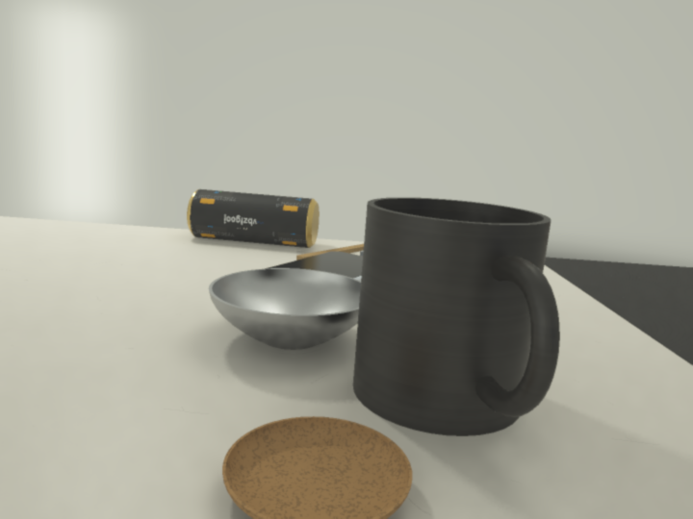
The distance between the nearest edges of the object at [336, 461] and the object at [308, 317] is 2.6 in.
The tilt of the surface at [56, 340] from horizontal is 0°.
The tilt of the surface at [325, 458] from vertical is 90°.
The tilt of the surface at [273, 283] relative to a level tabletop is 57°.
